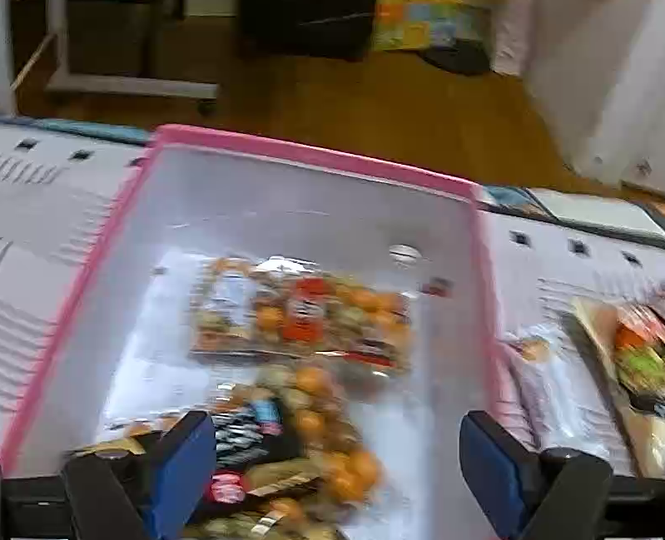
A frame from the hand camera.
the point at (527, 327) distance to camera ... 45.3 cm
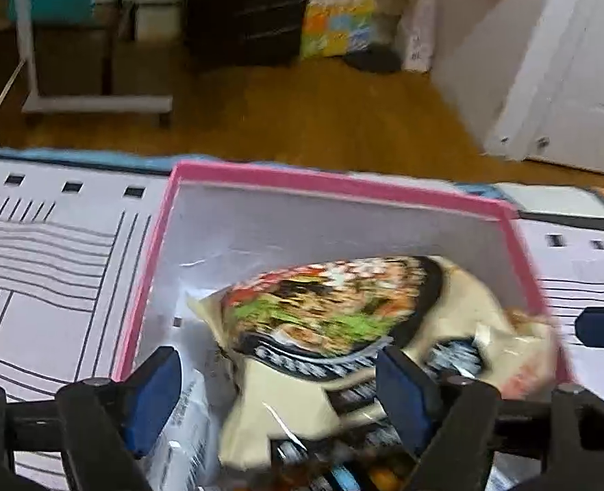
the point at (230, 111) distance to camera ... 132.4 cm
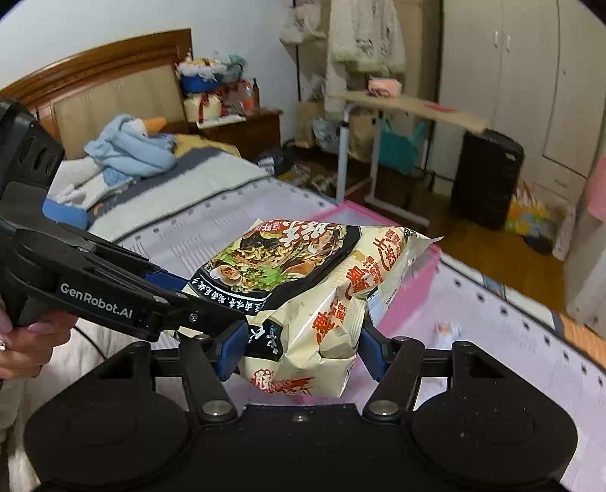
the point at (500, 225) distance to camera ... 134.2 cm
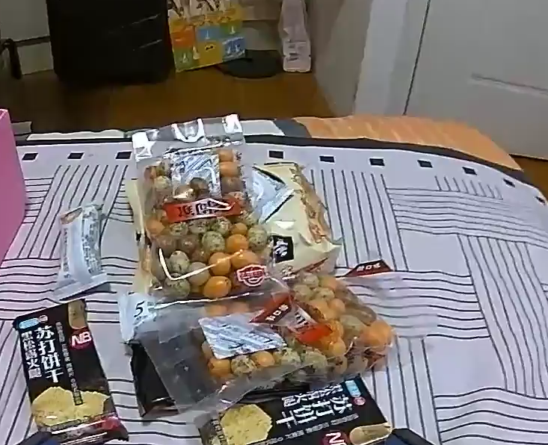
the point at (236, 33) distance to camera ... 186.6 cm
